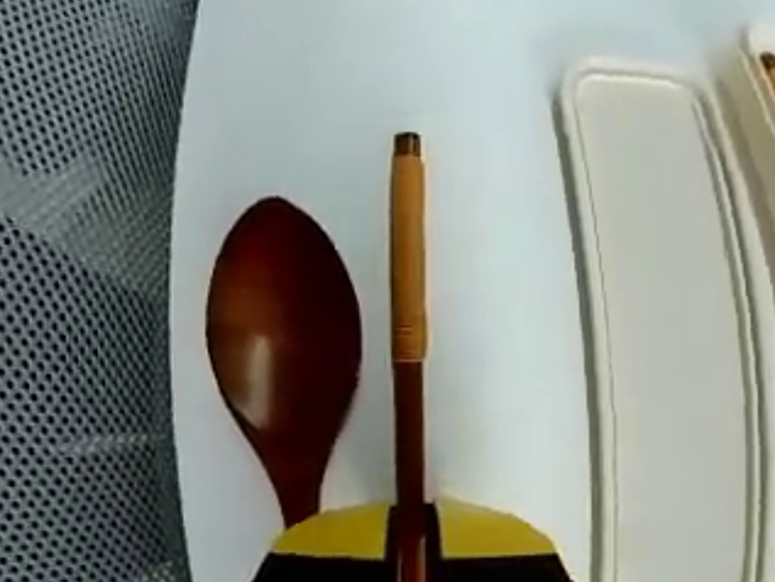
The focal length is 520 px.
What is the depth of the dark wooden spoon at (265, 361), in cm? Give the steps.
Physical span ≈ 3.8 cm
Edges: (211, 361), (360, 361)
Span in the image = 360 − 211 = 149 px
Depth = focal length × physical span / span in the image = 520 × 3.8 / 149 = 13.3 cm
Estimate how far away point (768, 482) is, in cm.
12.0
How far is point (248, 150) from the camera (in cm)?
15.2
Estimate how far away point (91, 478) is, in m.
0.125
